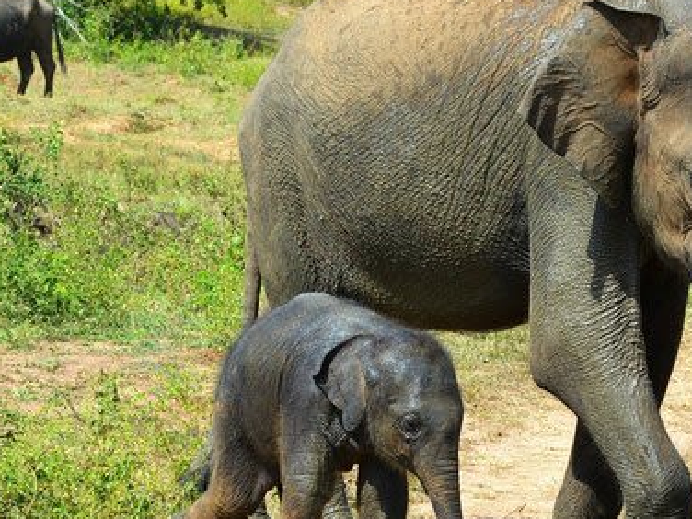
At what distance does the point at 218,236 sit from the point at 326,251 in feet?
36.7

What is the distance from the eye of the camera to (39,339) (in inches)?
930

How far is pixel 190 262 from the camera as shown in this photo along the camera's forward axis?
26.9m

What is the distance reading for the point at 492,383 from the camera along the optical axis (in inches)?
928

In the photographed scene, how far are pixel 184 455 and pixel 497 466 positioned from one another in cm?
297

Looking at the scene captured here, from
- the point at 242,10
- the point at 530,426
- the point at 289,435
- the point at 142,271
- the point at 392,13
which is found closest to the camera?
the point at 289,435

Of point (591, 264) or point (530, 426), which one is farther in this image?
point (530, 426)

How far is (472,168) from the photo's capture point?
15.7 m

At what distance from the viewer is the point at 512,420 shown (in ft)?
72.6

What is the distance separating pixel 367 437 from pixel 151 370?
8789 millimetres

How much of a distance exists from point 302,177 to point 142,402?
11.8 feet

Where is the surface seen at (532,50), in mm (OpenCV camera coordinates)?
(768, -859, 15333)

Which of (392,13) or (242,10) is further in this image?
(242,10)

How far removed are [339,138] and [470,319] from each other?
1024mm

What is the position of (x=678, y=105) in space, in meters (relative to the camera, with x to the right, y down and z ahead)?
(1.23, -0.57, 13.87)

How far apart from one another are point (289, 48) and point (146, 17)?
39.0 m

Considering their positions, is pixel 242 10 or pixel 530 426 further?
pixel 242 10

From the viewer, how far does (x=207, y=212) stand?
1208 inches

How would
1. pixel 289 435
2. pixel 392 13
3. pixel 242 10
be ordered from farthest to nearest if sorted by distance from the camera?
1. pixel 242 10
2. pixel 392 13
3. pixel 289 435

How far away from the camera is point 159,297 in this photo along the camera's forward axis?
25.8 m

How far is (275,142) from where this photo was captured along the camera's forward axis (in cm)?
1765

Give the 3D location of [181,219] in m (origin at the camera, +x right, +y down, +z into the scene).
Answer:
(-1.32, -0.32, 29.90)

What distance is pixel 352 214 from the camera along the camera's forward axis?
16.7 meters
